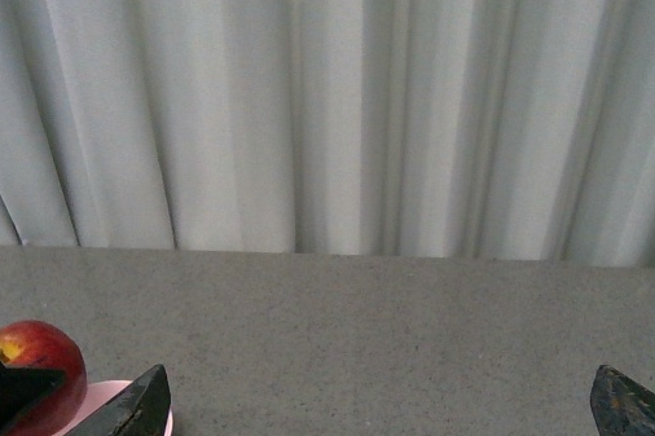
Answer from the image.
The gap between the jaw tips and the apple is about 32.9 cm.
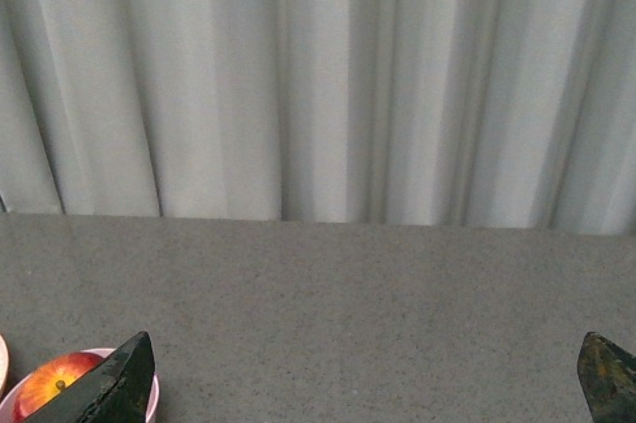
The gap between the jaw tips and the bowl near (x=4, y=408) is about 40.4 cm.
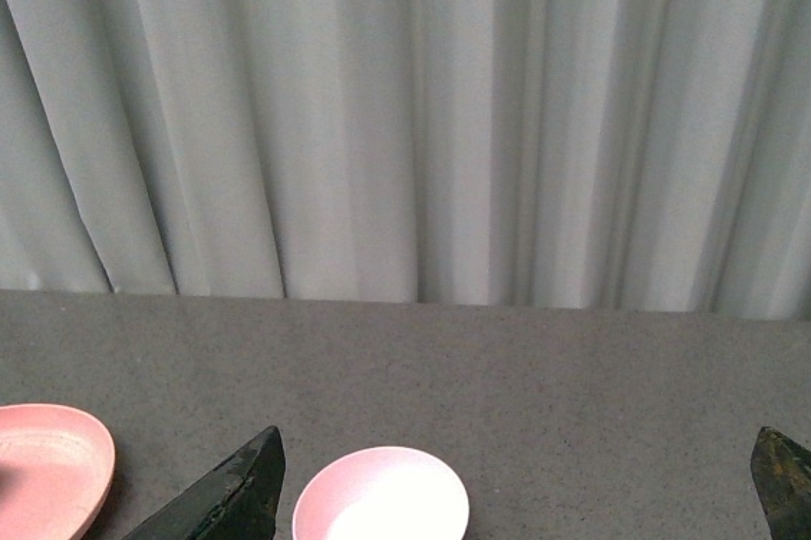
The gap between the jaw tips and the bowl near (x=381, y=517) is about 38.4 cm.
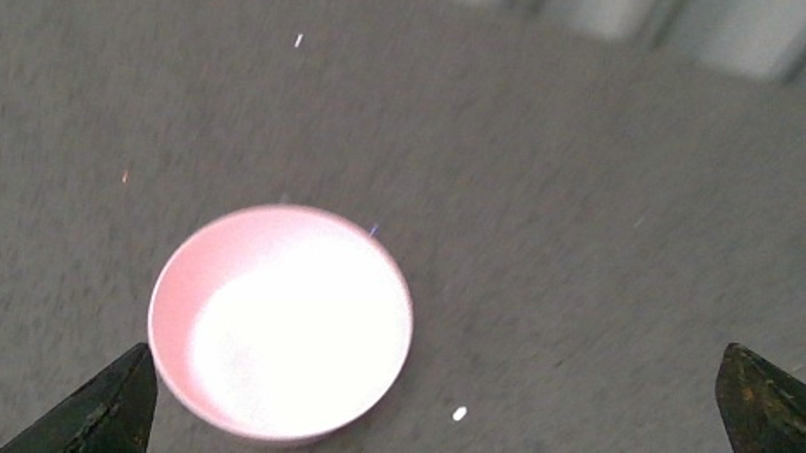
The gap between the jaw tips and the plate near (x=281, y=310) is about 28.1 cm.
